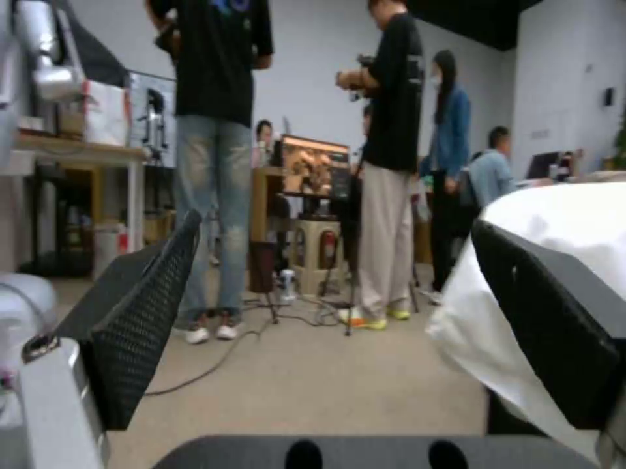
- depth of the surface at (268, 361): 1.34 m
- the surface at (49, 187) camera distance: 2.35 m
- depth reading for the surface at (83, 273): 2.17 m
